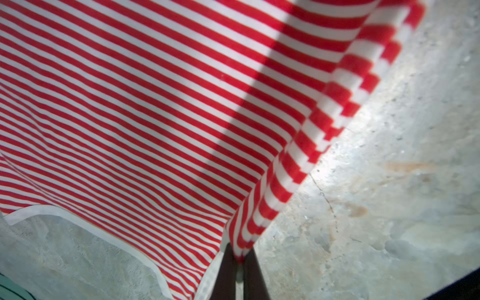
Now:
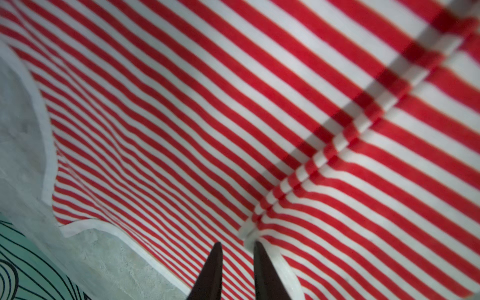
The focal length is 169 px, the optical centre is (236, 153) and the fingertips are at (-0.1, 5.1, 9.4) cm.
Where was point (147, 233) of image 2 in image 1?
[82, 200]
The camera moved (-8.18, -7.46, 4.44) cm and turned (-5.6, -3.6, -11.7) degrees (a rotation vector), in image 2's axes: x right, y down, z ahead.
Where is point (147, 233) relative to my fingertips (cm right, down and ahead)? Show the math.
Same point in image 1: (82, 200)
Lens distortion: small
Corrected for the turn = (82, 200) rotated by (5.6, 3.6, 11.7) degrees = (98, 152)
Shift in y = 152 - 233 = -81 px
Pixels from centre = 152 - 153 = -1 px
Depth = (focal length * move down - pixels from centre * move ahead) / shift = (169 * (-7.46) - (-1) * 4.44) / (-81) = (-1260.74 - (-4.44)) / (-81) = -1256.3 / (-81) = 15.5 cm
Right of the camera ~ -8.2 cm
Down from the camera ~ 6.9 cm
From the fingertips = (right, down, depth) - fingertips = (-8.2, 6.9, 15.5) - (-0.1, 5.1, 9.4) = (-8.1, 1.8, 6.1) cm
Between the fingers? no
